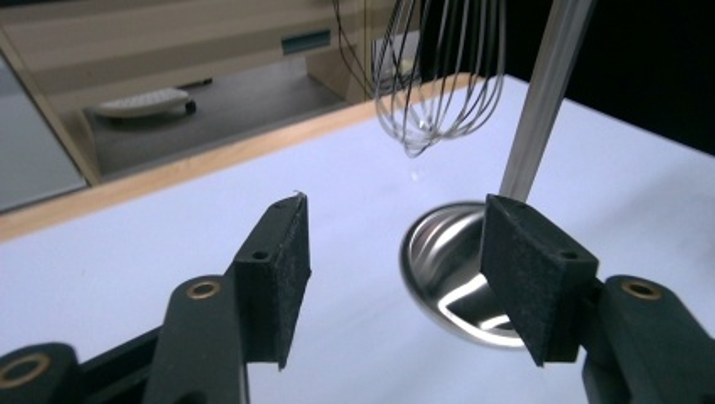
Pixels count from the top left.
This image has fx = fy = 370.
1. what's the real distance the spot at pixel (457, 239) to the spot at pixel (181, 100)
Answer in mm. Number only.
1817
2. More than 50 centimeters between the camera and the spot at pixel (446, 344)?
no
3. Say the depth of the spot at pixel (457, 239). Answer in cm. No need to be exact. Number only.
31
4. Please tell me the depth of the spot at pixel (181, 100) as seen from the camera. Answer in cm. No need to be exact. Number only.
177
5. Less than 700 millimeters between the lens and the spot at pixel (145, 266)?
yes
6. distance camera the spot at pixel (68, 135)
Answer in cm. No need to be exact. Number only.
121
